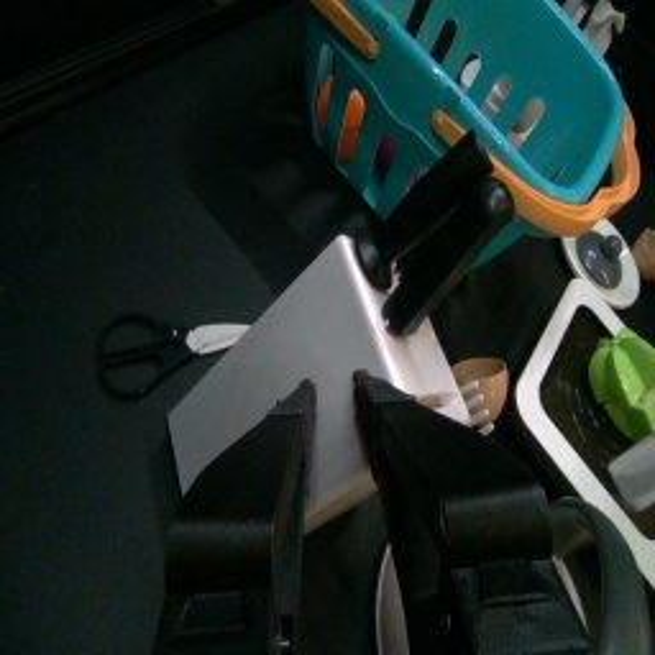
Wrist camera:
<question>Could you estimate how far the spot at pixel (252, 218) is from the camera?</question>
<answer>around 30.3 cm</answer>
<question>Give me the range from the camera to the spot at pixel (144, 129).</question>
<answer>around 30.2 cm</answer>
<question>The spot at pixel (188, 553) and the spot at pixel (528, 67): which is further from the camera?</question>
<answer>the spot at pixel (528, 67)</answer>
<question>Can you tell how far the spot at pixel (116, 228) is from the camera?</question>
<answer>around 26.9 cm</answer>
<question>Please report the distance between the lens and the spot at pixel (505, 553).</question>
<answer>around 7.1 cm</answer>
<question>depth from camera for the spot at pixel (228, 200)</question>
<answer>around 30.2 cm</answer>
